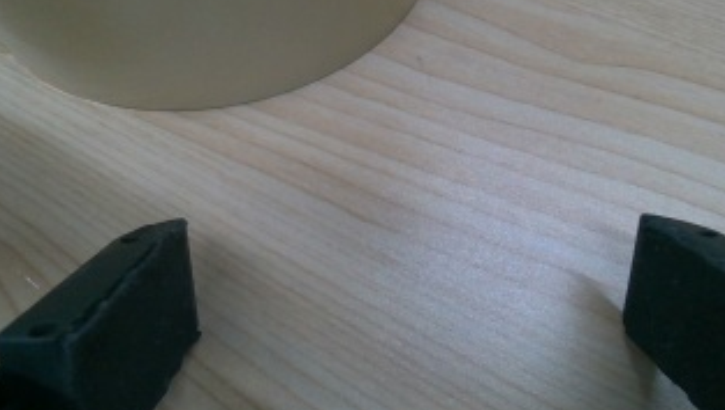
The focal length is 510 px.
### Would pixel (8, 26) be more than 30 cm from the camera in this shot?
no

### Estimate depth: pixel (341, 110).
roughly 12.3 cm

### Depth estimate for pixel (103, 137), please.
roughly 12.0 cm

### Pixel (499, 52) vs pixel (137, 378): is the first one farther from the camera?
yes

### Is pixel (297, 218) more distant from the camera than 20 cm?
no

